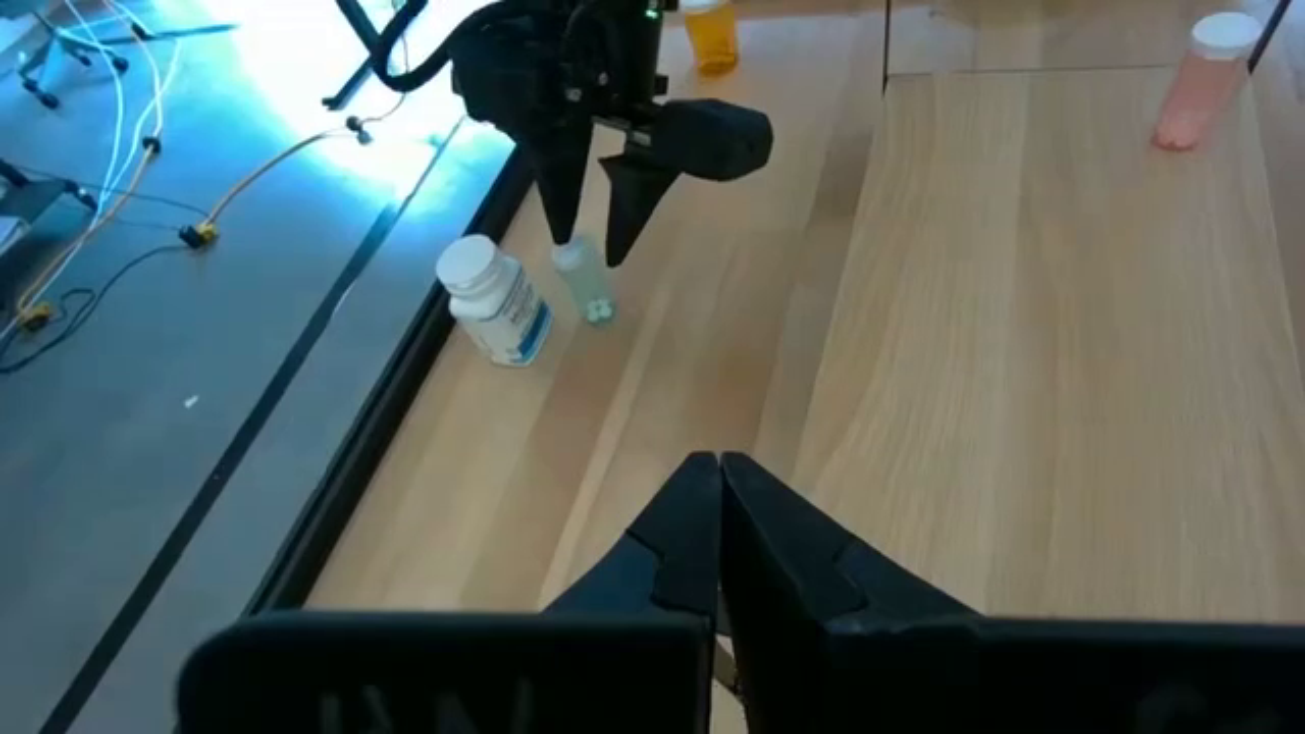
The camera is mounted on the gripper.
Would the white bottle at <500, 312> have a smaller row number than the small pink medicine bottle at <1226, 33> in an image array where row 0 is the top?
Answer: no
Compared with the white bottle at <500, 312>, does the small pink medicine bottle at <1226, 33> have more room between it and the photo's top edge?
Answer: no
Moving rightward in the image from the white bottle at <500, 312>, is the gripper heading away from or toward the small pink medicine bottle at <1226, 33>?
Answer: toward
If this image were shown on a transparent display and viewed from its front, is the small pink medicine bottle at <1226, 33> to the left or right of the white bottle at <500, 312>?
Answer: right
